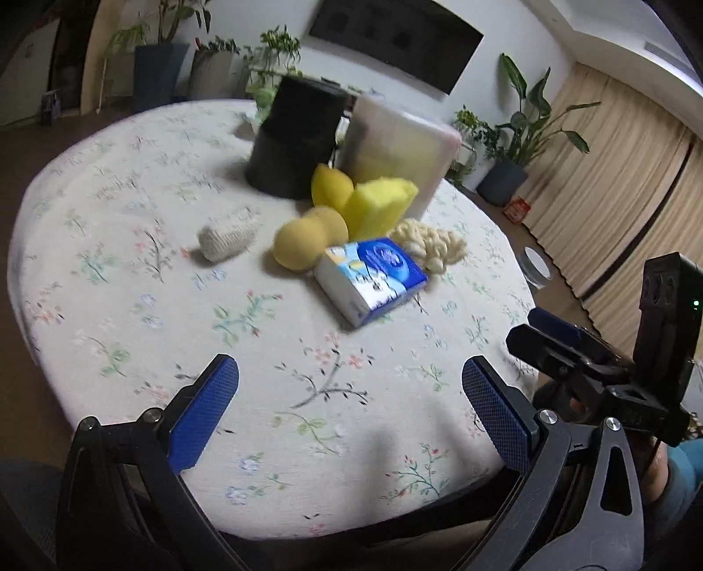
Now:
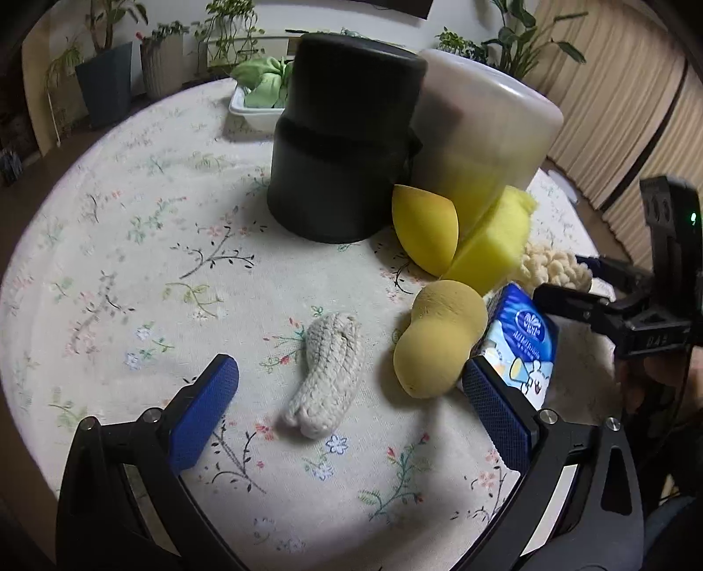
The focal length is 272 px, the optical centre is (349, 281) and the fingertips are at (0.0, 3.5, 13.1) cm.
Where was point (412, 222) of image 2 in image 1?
[320, 184]
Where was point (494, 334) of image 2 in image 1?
[350, 246]
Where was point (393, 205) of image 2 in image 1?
[313, 175]
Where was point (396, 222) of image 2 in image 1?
[312, 184]
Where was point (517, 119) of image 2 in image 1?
[411, 135]
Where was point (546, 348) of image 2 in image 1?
[400, 274]
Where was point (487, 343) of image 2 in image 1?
[339, 246]
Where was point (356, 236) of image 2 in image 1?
[289, 195]
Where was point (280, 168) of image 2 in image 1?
[256, 146]
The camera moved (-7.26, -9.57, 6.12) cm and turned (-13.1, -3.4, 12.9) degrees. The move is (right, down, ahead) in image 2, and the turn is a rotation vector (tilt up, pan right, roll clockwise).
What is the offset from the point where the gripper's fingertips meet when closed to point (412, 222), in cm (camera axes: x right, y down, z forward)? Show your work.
In image 1: (320, 184)
Lens distortion: small
Without the rotation = (320, 184) rotated by (13.1, 3.4, -12.9) degrees = (303, 116)
Shift in x = 303 - 412 = -109 px
Pixels from centre = 303 - 349 = -46 px
Depth = (focal length * move right - pixels from centre * move ahead) / shift = (272 * (-7.26) - (-46) * 6.12) / (-109) = (-1974.72 - (-281.52)) / (-109) = -1693.2 / (-109) = 15.5 cm
Right of the camera ~ 3.7 cm
Down from the camera ~ -3.5 cm
Offset = (right, down, depth) - fingertips = (3.7, -3.5, 15.5) - (0.0, 3.5, 13.1) = (3.7, -7.0, 2.4) cm
Between the fingers? no
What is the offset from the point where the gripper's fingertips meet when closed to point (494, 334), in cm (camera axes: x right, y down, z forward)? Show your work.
In image 1: (350, 246)
Lens distortion: significant, but it mostly cancels in the depth
Without the rotation = (350, 246) rotated by (13.1, 3.4, -12.9) degrees = (351, 179)
Shift in y = 179 - 334 = -155 px
Pixels from centre = 179 - 281 = -102 px
Depth = (focal length * move down - pixels from centre * move ahead) / shift = (272 * (-9.57) - (-102) * 6.12) / (-155) = (-2603.04 - (-624.24)) / (-155) = -1978.8 / (-155) = 12.8 cm
Right of the camera ~ 7.7 cm
Down from the camera ~ 2.9 cm
Offset = (right, down, depth) - fingertips = (7.7, 2.9, 12.8) - (0.0, 3.5, 13.1) = (7.7, -0.6, -0.3) cm
Between the fingers? no
